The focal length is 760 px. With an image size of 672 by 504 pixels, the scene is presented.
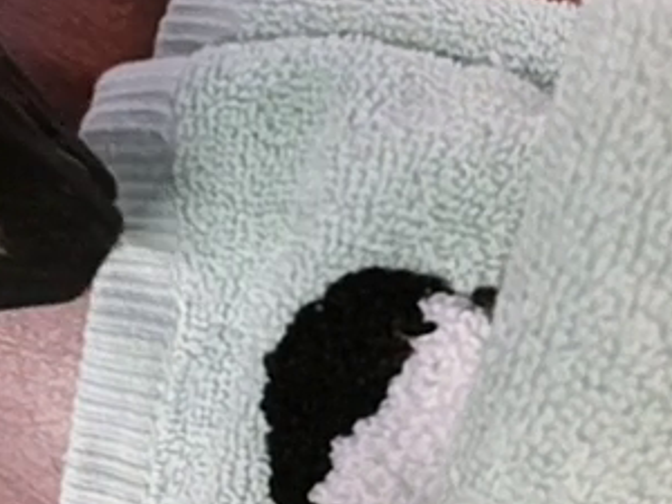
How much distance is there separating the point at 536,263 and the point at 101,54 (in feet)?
0.31

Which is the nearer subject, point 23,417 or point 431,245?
point 431,245

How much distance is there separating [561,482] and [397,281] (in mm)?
37

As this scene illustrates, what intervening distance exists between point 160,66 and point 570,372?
2.98 inches

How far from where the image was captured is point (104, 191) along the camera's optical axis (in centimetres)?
9.3

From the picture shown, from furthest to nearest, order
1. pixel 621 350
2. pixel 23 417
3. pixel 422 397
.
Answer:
pixel 23 417, pixel 422 397, pixel 621 350

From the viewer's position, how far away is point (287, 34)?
0.11 meters

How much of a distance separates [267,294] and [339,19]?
0.04 metres

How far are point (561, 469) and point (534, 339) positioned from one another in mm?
12

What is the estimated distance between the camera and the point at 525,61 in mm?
102

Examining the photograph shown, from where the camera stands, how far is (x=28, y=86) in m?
0.09

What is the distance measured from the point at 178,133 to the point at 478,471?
0.06 metres

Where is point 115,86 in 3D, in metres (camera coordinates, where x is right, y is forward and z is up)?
(-0.033, 0.109, 0.025)

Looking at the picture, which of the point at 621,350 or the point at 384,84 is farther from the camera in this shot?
the point at 384,84

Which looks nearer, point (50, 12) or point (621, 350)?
point (621, 350)

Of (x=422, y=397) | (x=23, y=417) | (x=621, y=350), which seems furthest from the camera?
(x=23, y=417)

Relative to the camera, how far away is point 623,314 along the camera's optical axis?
0.189 feet

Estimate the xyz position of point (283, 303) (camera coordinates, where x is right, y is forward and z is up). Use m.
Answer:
(-0.007, 0.099, -0.007)

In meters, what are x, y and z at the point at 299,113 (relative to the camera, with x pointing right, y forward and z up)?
(-0.005, 0.101, 0.019)

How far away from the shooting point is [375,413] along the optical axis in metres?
0.09

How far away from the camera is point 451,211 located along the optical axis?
3.68 inches

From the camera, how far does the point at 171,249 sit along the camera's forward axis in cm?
10.7

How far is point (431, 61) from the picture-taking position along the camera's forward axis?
0.331 feet
